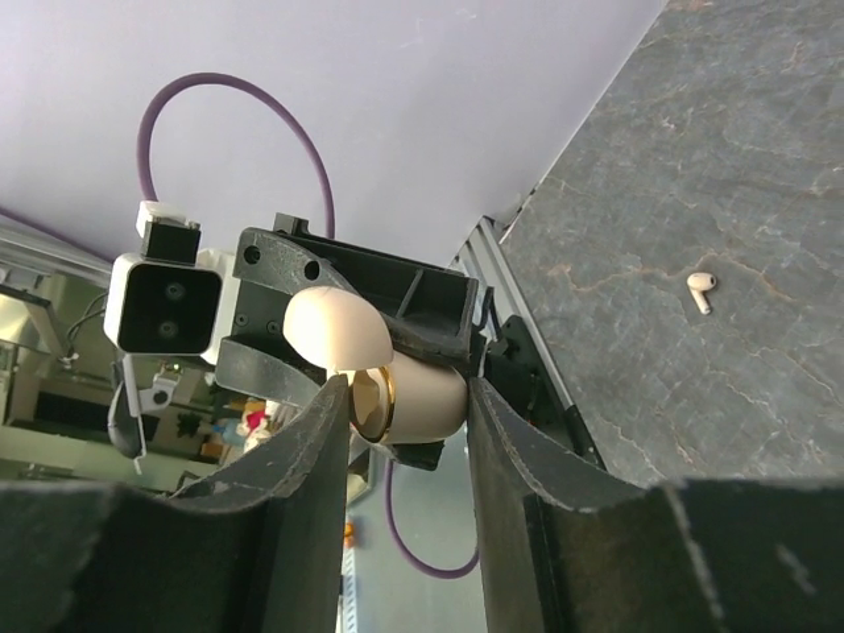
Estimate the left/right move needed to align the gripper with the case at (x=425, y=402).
right: 3 millimeters
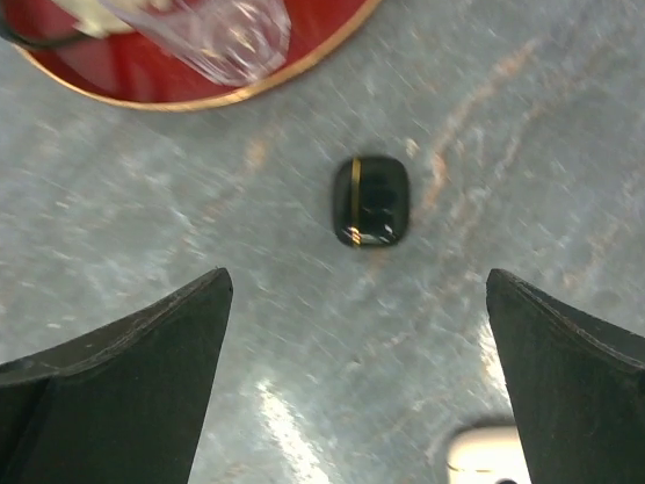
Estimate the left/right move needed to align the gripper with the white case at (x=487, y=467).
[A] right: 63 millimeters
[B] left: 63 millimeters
[A] right: 63 millimeters
